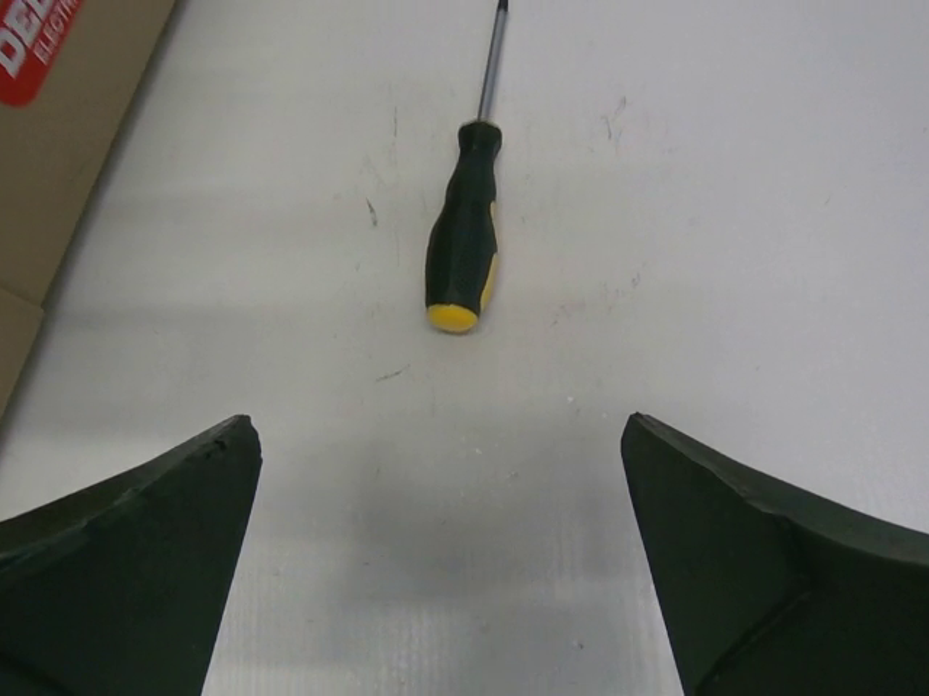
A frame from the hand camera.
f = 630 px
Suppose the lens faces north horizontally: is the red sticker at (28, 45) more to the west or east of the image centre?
West

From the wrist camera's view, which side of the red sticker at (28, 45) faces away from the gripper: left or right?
Left

